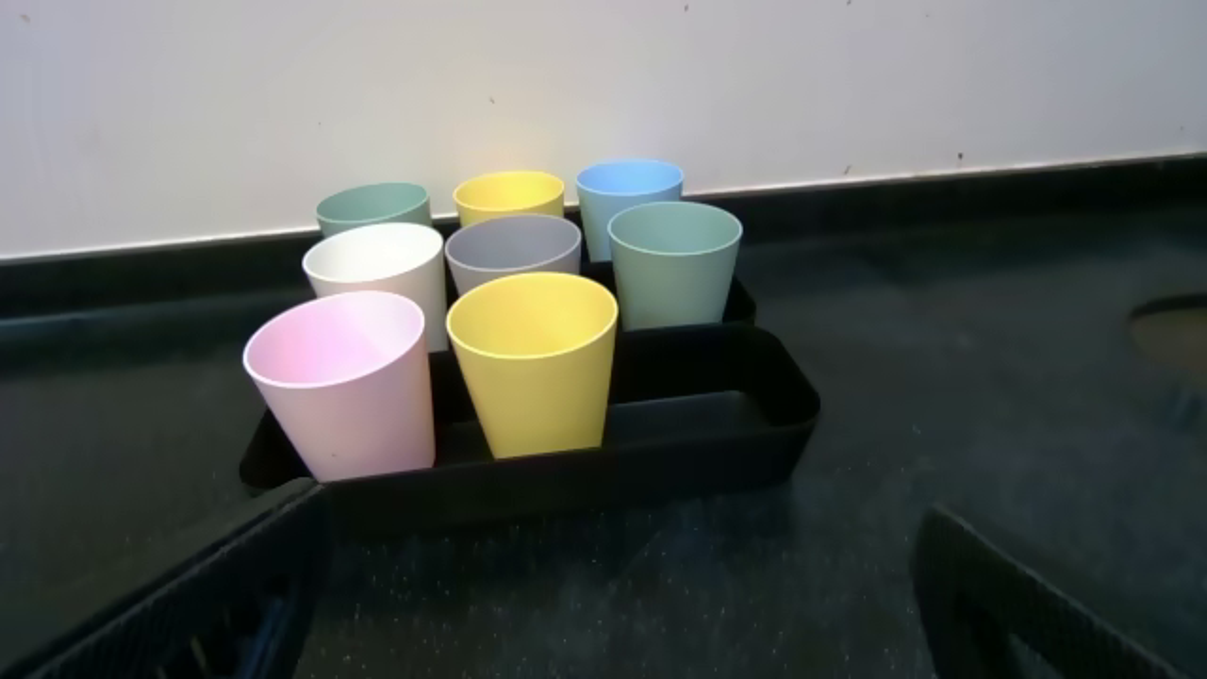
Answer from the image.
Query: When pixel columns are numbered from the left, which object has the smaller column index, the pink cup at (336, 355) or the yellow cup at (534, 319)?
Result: the pink cup
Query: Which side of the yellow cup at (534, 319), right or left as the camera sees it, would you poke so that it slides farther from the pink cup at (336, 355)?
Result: left
